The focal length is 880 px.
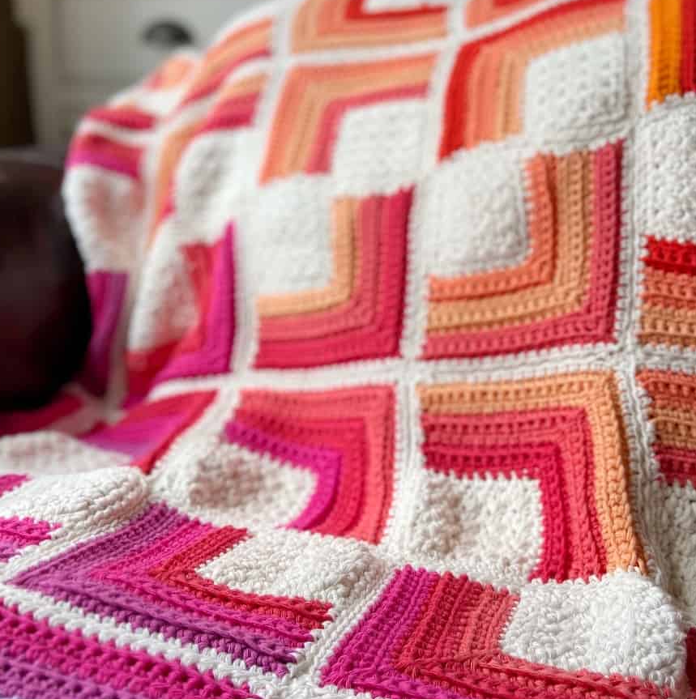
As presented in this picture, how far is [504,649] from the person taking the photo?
1.91 feet

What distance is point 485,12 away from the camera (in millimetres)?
957

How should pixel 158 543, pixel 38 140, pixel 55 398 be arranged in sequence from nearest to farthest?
1. pixel 158 543
2. pixel 55 398
3. pixel 38 140

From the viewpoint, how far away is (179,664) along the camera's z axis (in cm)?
54

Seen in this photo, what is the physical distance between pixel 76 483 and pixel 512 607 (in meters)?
0.36

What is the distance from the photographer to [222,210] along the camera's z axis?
100cm

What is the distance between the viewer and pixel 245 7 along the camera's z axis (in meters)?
1.35

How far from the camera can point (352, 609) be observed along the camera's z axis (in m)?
0.62

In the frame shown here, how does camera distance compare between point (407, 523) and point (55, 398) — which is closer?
point (407, 523)

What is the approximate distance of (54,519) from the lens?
0.67 metres

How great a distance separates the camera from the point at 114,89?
4.87 feet

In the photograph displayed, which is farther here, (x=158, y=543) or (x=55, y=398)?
(x=55, y=398)

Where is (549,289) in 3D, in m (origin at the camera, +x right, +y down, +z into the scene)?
(0.18, -0.05, 0.79)

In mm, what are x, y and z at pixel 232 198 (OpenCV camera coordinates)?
(-131, -170, 989)

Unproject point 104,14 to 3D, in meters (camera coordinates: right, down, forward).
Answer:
(-0.40, -0.54, 1.42)

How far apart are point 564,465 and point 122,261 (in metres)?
0.55

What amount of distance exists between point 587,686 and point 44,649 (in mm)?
334

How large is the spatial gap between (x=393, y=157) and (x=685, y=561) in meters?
0.48

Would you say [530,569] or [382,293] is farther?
[382,293]

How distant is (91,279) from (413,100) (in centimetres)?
41

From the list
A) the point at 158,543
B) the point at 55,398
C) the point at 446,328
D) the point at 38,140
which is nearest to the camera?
the point at 158,543

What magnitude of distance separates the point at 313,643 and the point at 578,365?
336 mm

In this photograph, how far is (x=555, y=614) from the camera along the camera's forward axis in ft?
2.02
